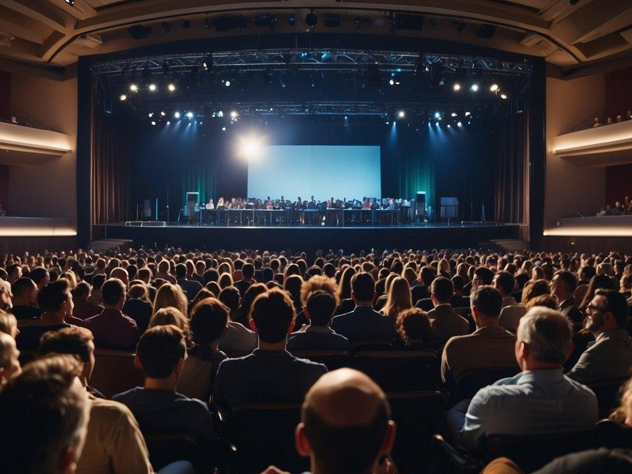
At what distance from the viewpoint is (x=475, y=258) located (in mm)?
10747

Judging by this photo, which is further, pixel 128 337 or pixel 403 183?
pixel 403 183

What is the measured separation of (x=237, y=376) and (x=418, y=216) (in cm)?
1962

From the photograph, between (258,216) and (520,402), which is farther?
(258,216)

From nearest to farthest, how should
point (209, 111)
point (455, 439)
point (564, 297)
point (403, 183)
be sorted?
point (455, 439)
point (564, 297)
point (209, 111)
point (403, 183)

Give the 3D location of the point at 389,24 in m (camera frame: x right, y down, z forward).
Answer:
(2.05, -5.96, 15.26)

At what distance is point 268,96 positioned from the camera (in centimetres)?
1797

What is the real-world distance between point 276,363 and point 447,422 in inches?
42.9

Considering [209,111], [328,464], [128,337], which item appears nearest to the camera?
[328,464]

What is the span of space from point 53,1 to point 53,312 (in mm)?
13028

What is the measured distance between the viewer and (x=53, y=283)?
4.04m

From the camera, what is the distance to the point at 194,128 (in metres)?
23.3

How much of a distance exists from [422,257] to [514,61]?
927 centimetres

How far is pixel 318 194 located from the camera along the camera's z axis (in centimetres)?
2266

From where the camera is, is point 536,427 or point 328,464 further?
point 536,427

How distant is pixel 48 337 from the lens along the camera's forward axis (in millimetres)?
2413

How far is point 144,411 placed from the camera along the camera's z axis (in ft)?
7.61

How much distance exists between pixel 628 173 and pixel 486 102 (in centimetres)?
570

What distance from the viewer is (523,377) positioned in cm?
242

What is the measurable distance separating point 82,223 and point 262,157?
26.3 ft

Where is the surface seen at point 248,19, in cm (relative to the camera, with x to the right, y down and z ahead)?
(-188, -600, 1492)

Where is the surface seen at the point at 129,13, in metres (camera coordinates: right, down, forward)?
(-4.97, -5.94, 14.29)

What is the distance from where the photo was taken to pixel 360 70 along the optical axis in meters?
16.9
